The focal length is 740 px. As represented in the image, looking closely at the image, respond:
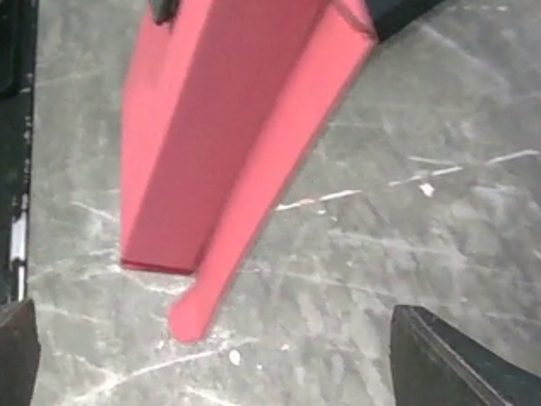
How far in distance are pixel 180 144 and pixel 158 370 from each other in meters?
0.25

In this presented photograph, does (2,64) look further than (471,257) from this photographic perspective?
Yes

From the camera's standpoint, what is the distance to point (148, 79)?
0.762 feet

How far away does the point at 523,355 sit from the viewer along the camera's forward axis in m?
0.37

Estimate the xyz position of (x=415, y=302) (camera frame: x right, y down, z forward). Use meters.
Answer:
(0.076, 0.053, 0.396)

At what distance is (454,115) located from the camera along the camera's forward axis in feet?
1.44

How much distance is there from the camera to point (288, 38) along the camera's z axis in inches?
6.67

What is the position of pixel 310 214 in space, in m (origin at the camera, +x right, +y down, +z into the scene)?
(0.023, 0.007, 0.436)

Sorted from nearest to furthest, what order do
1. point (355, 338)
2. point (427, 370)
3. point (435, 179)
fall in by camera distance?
point (427, 370) < point (355, 338) < point (435, 179)

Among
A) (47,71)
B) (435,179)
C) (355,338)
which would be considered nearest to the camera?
(355,338)

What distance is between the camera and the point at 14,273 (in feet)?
1.56

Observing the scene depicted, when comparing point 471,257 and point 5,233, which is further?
point 5,233

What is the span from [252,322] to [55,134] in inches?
8.18

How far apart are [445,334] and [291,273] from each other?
301 millimetres

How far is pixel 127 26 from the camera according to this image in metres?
0.54

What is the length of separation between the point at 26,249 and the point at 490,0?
0.33m

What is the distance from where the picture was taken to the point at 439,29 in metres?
0.47

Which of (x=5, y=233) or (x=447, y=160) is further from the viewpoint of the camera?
(x=5, y=233)

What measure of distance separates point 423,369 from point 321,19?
0.263ft

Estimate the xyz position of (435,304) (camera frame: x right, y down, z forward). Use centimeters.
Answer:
(8.7, 5.3, 39.3)

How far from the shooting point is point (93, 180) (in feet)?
1.61

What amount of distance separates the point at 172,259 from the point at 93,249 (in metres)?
0.24

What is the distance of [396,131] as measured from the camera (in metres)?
0.44
